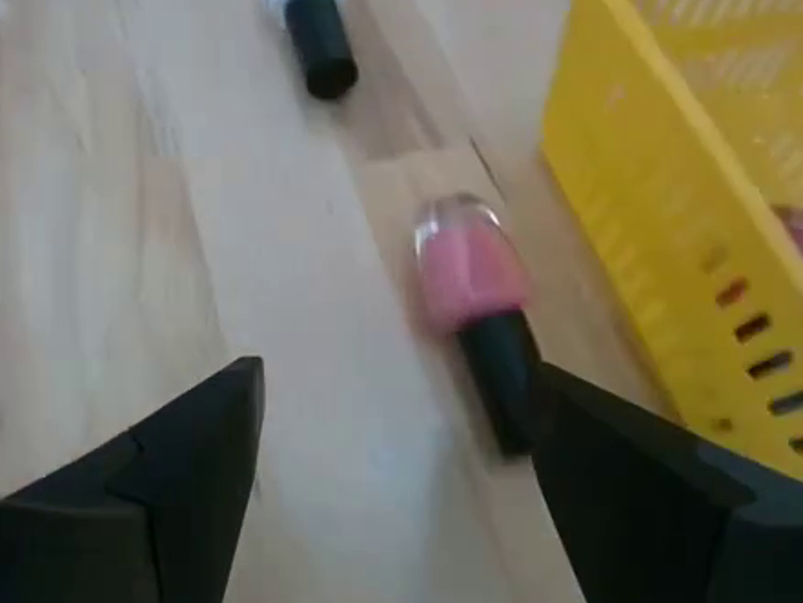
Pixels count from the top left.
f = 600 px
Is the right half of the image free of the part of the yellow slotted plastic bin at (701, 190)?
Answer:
No.
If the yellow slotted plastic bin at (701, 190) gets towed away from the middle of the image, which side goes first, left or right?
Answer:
Right.
